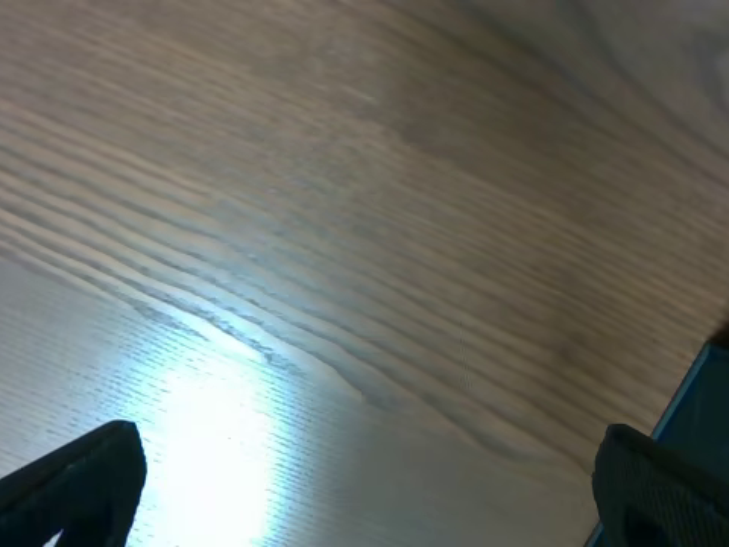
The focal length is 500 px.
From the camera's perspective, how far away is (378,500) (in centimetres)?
29.5

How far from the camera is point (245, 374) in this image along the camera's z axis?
0.919 feet

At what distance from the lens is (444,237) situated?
0.272 metres

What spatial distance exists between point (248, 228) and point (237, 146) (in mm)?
44

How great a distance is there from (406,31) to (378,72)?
2.5cm

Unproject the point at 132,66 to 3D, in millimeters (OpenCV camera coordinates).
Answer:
(-119, -107, 253)

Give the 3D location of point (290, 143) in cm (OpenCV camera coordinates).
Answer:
(-3.9, -6.9, 26.2)

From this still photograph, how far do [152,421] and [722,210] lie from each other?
346 millimetres

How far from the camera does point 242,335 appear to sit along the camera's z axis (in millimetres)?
277

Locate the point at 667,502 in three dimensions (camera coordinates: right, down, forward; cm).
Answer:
(4.5, 3.4, 7.2)

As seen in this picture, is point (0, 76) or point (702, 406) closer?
point (0, 76)

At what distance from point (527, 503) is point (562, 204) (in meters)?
0.181

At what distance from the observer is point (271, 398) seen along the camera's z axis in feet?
0.928

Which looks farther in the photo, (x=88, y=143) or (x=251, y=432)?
(x=251, y=432)

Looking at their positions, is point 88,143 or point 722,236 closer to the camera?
point 88,143

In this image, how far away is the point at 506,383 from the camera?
287mm

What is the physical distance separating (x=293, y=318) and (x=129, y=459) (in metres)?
0.184

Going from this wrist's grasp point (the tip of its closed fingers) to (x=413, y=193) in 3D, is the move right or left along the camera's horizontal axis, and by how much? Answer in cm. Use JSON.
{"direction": "right", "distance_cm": 2.8}

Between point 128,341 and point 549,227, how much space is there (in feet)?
0.797

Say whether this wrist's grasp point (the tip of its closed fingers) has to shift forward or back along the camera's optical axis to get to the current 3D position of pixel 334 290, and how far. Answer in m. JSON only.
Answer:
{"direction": "forward", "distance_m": 0.179}

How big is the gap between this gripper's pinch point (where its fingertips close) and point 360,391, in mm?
192

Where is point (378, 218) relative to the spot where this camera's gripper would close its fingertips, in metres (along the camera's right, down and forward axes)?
(0.009, -0.064, 0.174)

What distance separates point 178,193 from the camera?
26.4 centimetres

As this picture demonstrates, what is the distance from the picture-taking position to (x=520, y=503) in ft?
0.980

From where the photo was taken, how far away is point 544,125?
0.265m
